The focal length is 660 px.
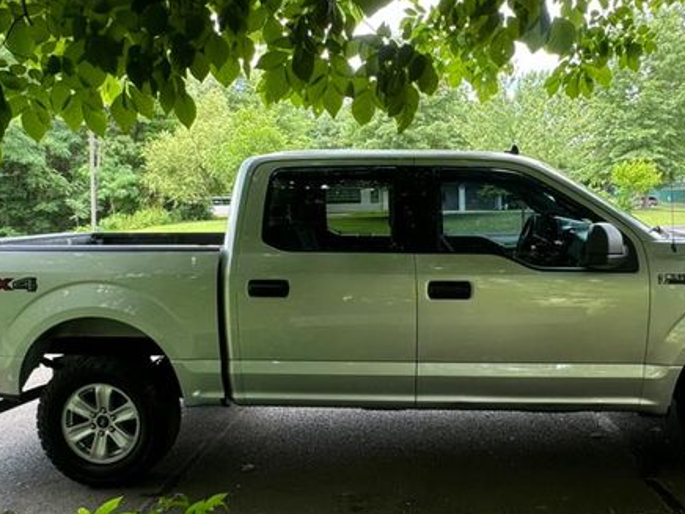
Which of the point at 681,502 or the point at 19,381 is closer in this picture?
the point at 681,502

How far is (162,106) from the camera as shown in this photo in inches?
90.9

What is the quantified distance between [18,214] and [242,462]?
109 feet

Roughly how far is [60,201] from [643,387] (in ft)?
113

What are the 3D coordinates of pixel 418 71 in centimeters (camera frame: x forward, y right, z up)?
(207, 24, 59)

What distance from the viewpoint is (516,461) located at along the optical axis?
433 cm

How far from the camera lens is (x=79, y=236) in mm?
5752

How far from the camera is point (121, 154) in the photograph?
36.4 m

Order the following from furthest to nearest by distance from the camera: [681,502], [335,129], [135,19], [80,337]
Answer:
[335,129] → [80,337] → [681,502] → [135,19]

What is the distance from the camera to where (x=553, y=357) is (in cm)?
385

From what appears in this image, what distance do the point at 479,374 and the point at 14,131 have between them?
28.2 m

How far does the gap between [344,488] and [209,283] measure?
4.86 feet

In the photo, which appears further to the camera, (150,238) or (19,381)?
(150,238)

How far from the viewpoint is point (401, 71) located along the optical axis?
208 centimetres

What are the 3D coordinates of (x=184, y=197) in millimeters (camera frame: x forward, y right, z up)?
(30831, -7093, 2724)

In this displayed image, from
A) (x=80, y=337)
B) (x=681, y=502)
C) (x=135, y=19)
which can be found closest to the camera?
(x=135, y=19)

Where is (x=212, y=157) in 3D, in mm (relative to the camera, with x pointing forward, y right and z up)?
(28244, -5357, 4149)

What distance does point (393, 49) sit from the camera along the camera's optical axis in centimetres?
211

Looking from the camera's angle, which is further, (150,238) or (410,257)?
(150,238)

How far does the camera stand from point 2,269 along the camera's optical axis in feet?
13.9

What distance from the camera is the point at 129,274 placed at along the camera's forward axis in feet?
13.5

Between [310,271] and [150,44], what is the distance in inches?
79.0

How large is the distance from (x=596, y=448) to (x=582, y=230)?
1626 millimetres
